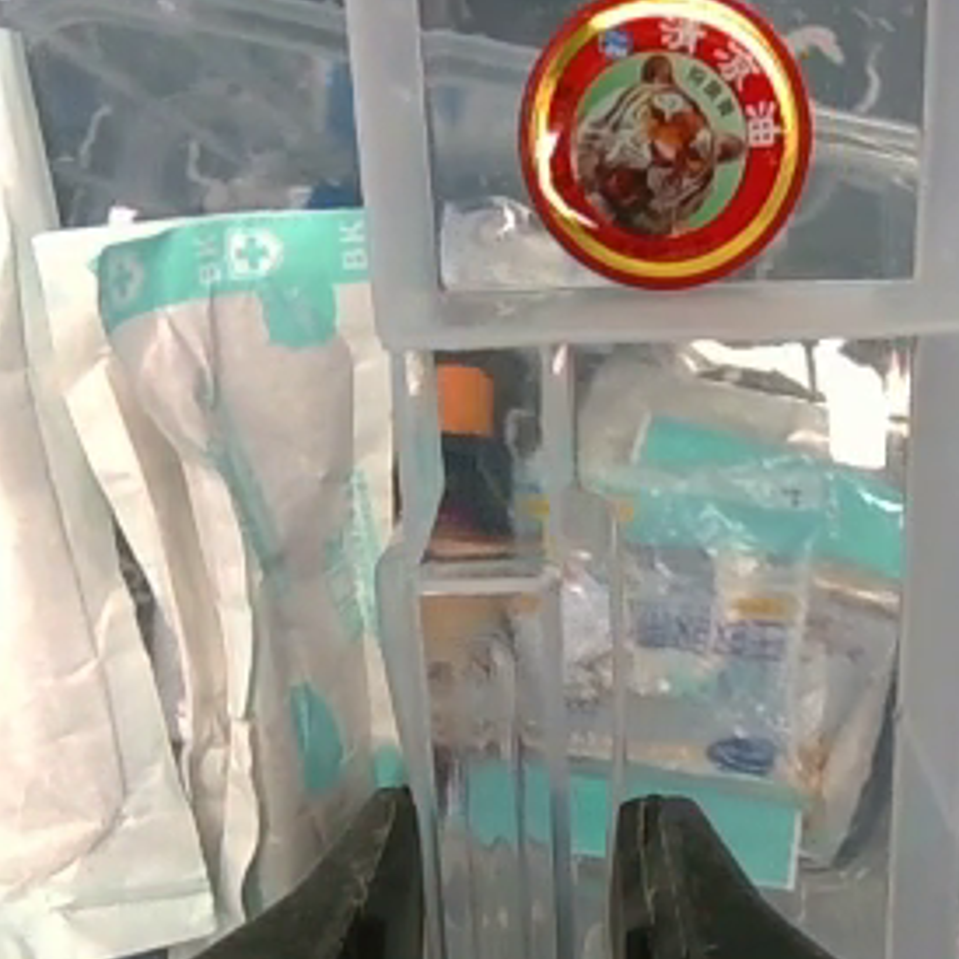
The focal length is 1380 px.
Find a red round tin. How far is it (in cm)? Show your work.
Position in the image: (663, 113)
Edge pixels: (523, 136), (810, 136)
Size in pixels = 810 − 523 = 287 px
Actual size ≈ 2.7 cm
Distance = focal length × actual size ÷ size in pixels = 1380 × 2.7 ÷ 287 = 13.0 cm
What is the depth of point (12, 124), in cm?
12.7
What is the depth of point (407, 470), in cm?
13.8
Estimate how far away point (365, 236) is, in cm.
13.1
